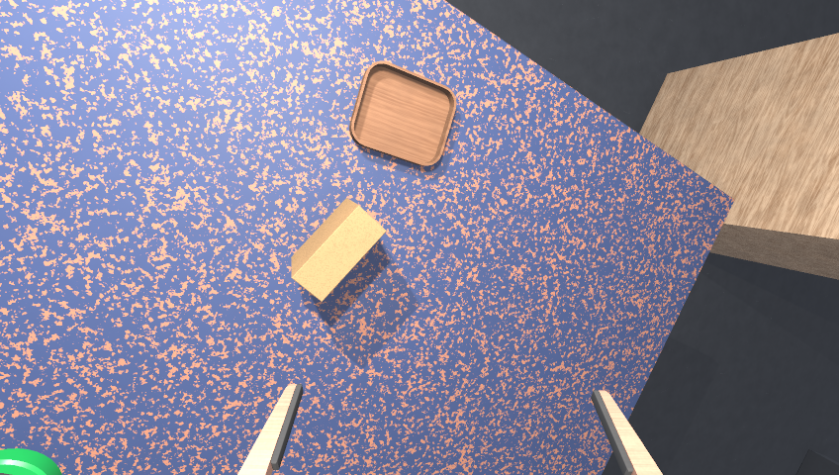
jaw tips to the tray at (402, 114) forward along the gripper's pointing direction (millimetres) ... 392
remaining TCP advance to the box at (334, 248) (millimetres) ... 239
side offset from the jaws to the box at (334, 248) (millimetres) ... left 94
